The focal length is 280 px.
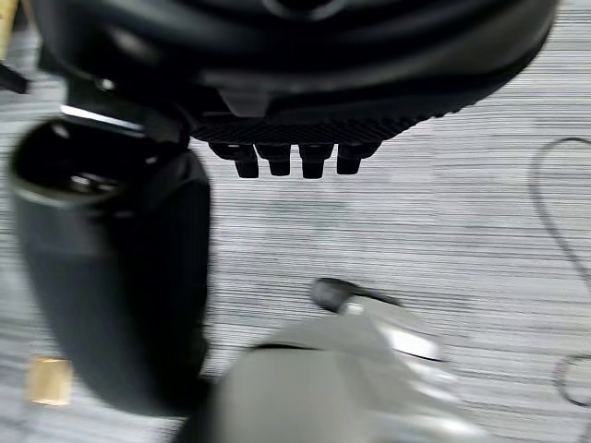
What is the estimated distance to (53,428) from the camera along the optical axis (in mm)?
642

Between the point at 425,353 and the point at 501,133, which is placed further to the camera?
the point at 501,133

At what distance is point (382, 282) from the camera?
0.589 metres

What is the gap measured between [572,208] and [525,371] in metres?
0.331

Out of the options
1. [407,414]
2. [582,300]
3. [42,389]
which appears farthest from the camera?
[42,389]

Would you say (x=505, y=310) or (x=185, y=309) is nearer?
(x=185, y=309)

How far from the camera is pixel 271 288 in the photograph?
62.3 cm

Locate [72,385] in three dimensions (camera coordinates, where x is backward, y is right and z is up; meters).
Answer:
(-0.652, -0.520, -0.367)

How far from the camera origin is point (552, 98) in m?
0.574

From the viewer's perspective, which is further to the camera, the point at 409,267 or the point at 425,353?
the point at 409,267

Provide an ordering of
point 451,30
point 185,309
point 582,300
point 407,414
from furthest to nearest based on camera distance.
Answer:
point 582,300 → point 407,414 → point 185,309 → point 451,30

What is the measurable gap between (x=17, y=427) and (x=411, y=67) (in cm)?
104.9

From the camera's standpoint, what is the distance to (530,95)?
0.583 m

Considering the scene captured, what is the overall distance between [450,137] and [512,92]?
0.158 meters

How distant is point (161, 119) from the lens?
51mm

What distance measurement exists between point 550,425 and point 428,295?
31.9 cm

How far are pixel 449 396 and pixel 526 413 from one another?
1.892 ft

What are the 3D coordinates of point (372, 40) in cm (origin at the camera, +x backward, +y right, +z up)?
(-4.1, 1.2, 2.8)

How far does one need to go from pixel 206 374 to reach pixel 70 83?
0.295 ft

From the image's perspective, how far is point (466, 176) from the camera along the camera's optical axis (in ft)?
1.914

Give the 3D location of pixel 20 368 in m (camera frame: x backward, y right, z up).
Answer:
(-0.672, -0.668, -0.342)

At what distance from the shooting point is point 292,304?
612mm

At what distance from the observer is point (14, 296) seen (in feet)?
2.304
